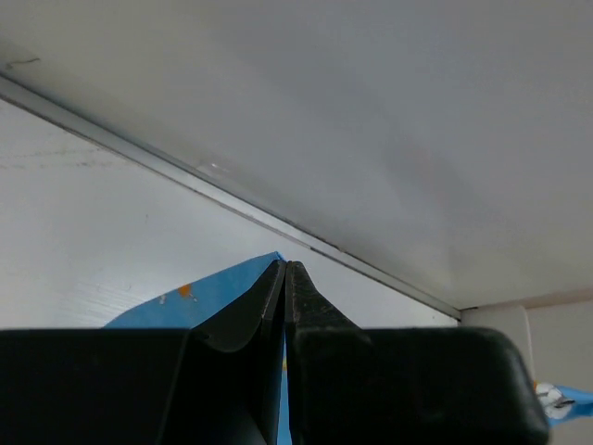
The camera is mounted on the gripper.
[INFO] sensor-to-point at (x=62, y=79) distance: 41.9 cm
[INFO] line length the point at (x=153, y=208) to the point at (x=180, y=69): 19.2 cm
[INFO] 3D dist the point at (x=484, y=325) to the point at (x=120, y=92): 96.7 cm
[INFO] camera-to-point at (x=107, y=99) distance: 44.1 cm
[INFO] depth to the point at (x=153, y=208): 49.0 cm
